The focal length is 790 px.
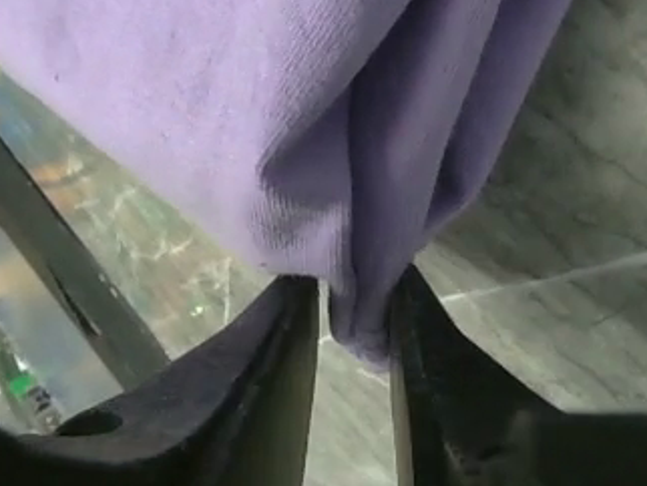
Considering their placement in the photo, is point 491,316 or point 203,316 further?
point 203,316

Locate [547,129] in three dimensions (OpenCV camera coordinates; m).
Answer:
(0.039, -0.020, 0.133)

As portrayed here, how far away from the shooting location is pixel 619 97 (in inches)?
4.65

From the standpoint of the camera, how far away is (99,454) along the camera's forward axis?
64mm

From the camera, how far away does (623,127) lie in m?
0.120

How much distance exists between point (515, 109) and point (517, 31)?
0.047 ft

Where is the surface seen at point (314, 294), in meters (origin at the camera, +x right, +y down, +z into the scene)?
(-0.001, 0.009, 0.141)

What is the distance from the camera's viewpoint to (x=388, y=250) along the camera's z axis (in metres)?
0.128

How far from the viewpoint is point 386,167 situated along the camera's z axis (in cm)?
12.0

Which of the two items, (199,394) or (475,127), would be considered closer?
(199,394)

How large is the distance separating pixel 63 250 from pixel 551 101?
0.391 meters

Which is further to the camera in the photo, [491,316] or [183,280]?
[183,280]

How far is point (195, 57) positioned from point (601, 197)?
76 millimetres

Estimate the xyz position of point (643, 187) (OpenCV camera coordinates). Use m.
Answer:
(0.052, -0.009, 0.123)

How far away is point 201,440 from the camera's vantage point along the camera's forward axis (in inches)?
3.04

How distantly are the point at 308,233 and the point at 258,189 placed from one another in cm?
1.1

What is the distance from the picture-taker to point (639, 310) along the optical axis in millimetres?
138

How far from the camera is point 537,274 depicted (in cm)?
15.5

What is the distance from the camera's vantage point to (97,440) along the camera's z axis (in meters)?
0.070

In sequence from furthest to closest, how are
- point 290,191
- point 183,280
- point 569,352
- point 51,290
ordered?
point 51,290 → point 183,280 → point 569,352 → point 290,191

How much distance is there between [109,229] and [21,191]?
0.130 m

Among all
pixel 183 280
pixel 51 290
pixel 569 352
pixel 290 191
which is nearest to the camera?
pixel 290 191

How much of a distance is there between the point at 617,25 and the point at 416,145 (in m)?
0.034
